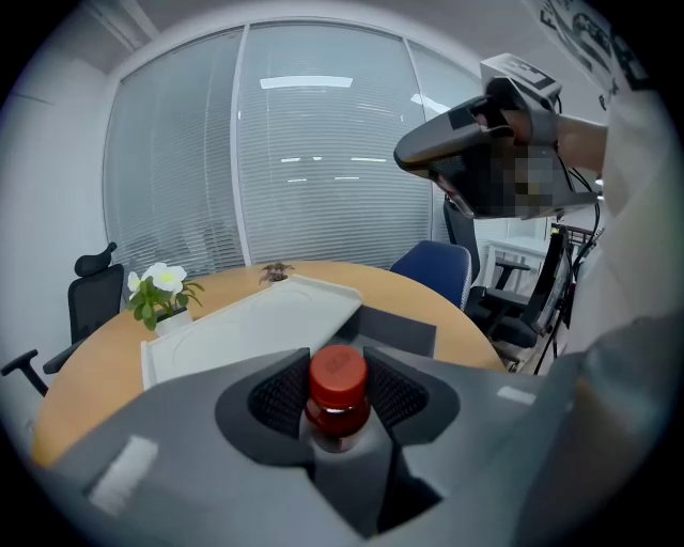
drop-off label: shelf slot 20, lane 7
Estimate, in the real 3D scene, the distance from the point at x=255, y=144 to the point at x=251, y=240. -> 479 mm
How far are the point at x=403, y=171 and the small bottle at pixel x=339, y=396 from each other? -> 1043 mm
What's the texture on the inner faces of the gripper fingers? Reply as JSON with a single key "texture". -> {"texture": "black, bumpy grid"}
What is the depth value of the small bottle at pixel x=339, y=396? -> 74 mm
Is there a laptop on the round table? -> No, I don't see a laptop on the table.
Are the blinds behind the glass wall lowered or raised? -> Lowered
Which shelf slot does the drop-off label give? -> The label gives shelf slot 20.
